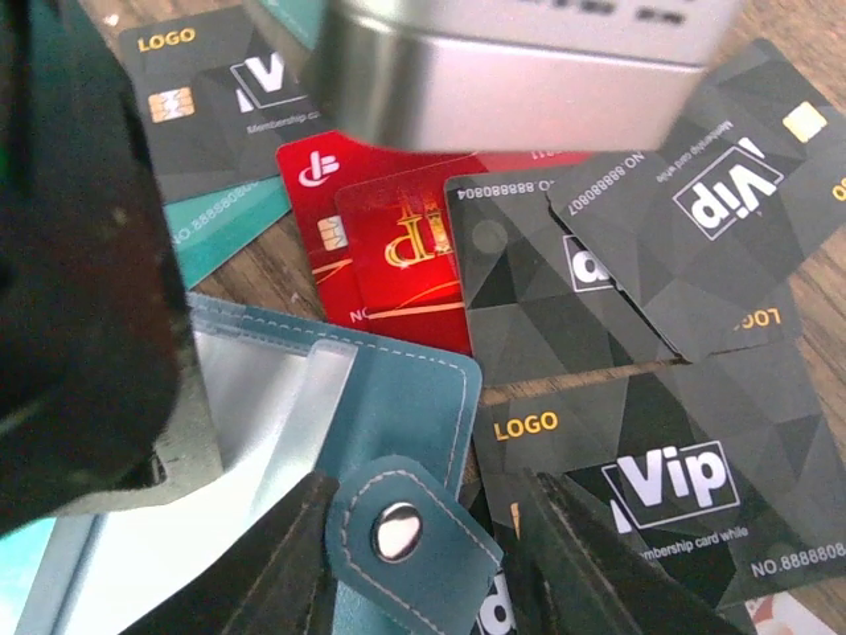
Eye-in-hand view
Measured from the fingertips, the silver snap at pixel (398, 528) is 0.3 inches away.
